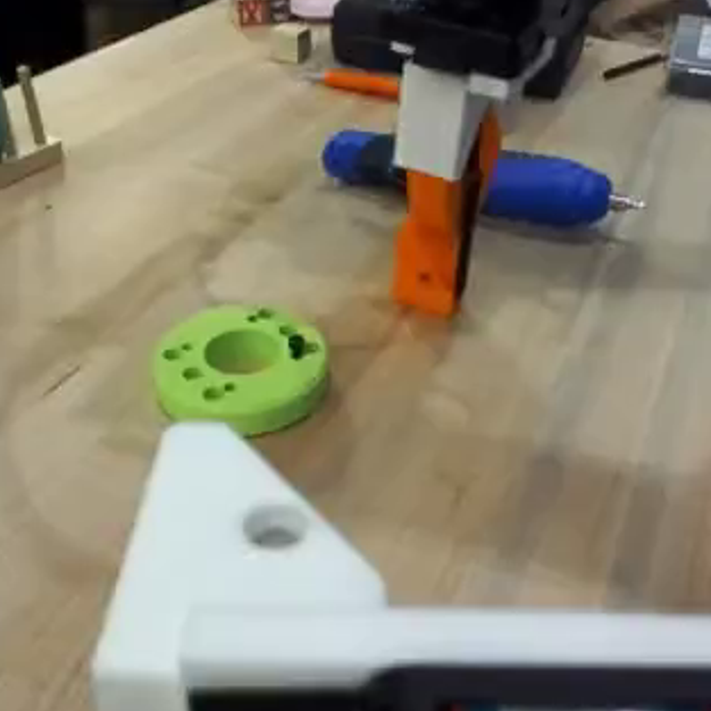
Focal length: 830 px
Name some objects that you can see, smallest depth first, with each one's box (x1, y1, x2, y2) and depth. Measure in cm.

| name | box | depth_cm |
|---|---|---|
| green plastic ring | [152, 304, 327, 436] | 43.8 |
| blue electric screwdriver | [323, 129, 645, 227] | 55.5 |
| wooden toy block | [270, 23, 311, 64] | 81.4 |

